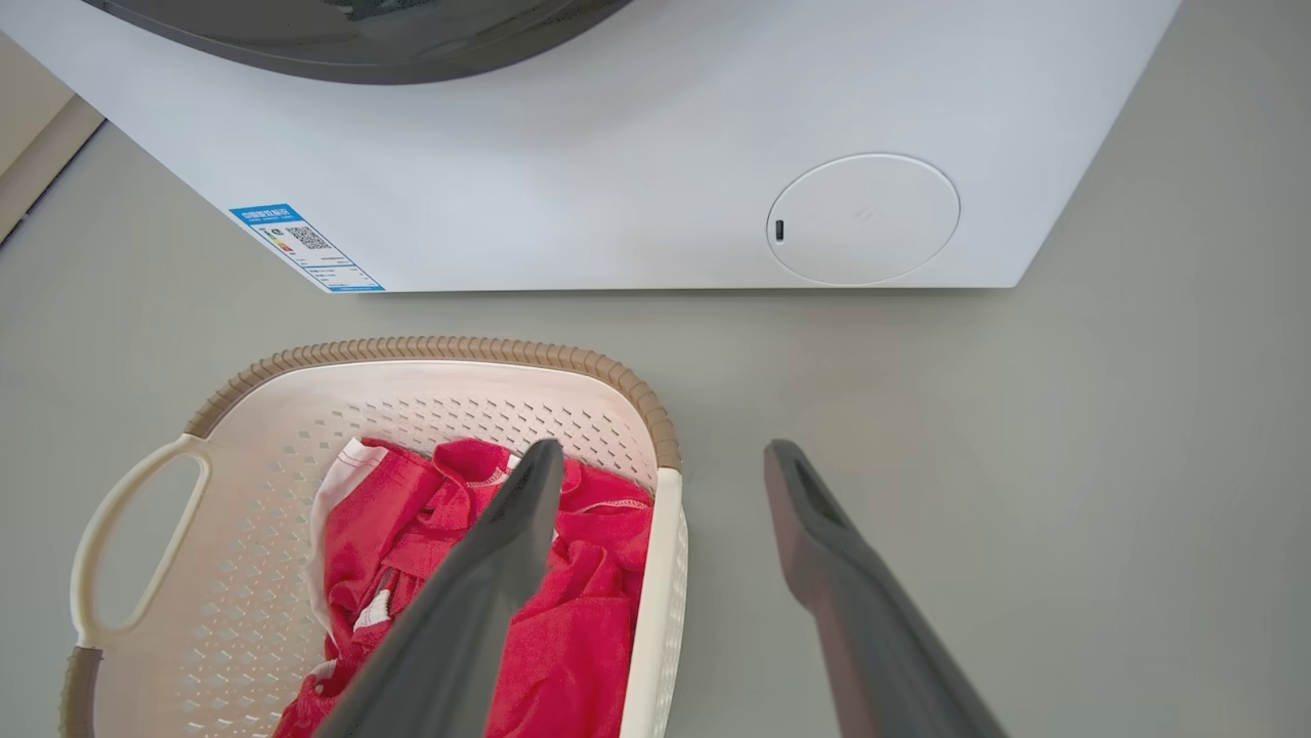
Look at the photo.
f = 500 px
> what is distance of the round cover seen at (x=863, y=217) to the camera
Looks like 27 cm.
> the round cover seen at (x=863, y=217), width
Something like 10 cm.
